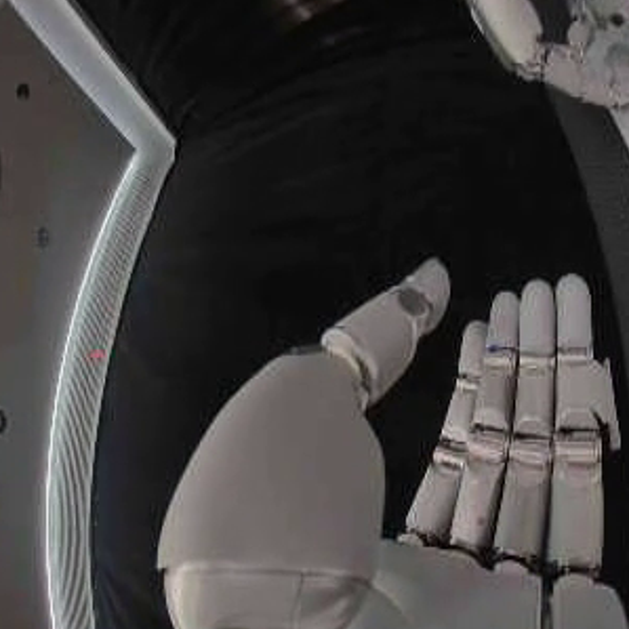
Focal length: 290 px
Comparing the spot at x=181, y=118 and the spot at x=238, y=327, the smaller distance from the camera belongs to the spot at x=238, y=327.
Of the pair the spot at x=360, y=190 and the spot at x=327, y=137, the one farther out is the spot at x=327, y=137.
With the spot at x=194, y=299 set to zero depth, the spot at x=160, y=240 sits at 12 in.
